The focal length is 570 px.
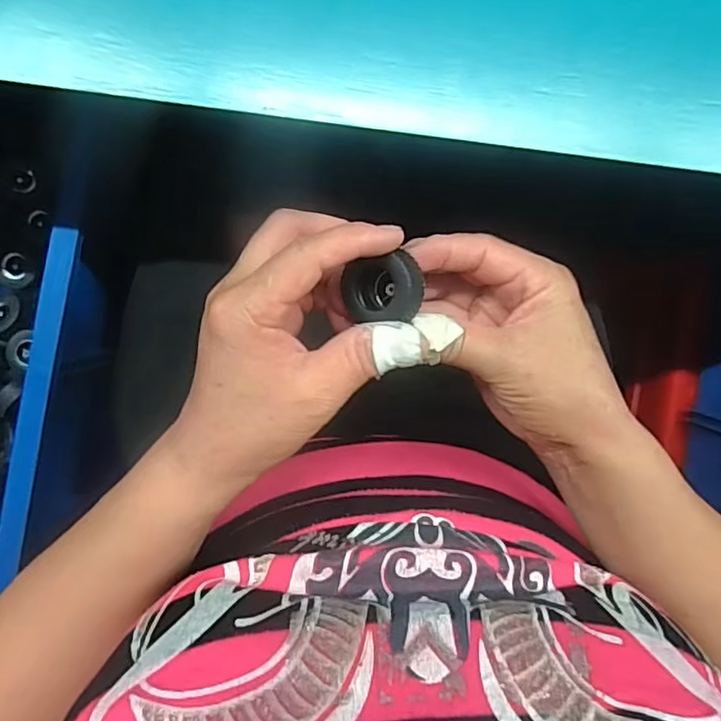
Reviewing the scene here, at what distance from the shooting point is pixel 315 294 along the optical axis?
28.5 centimetres

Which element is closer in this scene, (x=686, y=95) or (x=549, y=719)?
(x=549, y=719)

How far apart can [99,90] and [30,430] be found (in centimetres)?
24.0

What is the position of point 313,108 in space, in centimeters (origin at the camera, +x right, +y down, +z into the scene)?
(-2.1, -11.4, 24.7)

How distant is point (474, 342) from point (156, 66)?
0.188 metres

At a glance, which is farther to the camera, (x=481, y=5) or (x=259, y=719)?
(x=481, y=5)

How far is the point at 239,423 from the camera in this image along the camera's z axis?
24.1cm

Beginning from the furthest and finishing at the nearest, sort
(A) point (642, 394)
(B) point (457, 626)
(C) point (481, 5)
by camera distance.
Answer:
(A) point (642, 394)
(C) point (481, 5)
(B) point (457, 626)

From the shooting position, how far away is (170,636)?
0.227 m

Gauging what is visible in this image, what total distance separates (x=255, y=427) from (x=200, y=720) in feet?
0.332

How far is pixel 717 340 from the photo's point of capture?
1.772 ft

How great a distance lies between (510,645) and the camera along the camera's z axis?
22.1cm

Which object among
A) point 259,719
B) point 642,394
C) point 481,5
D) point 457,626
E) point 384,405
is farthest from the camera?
point 642,394

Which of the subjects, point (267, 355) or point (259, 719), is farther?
point (267, 355)

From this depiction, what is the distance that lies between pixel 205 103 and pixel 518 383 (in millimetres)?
189

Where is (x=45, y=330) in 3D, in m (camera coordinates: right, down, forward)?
(-0.207, -0.020, 0.367)

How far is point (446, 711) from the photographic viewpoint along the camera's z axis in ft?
0.666

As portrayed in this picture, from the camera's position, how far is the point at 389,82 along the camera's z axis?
0.248 meters

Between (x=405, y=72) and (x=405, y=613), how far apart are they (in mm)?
230

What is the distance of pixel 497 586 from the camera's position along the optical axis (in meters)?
0.258

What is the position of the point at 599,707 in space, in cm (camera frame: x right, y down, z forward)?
(8.0, 11.6, 20.4)

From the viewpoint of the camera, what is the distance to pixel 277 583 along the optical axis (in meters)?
0.256

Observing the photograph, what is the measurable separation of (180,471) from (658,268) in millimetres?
539
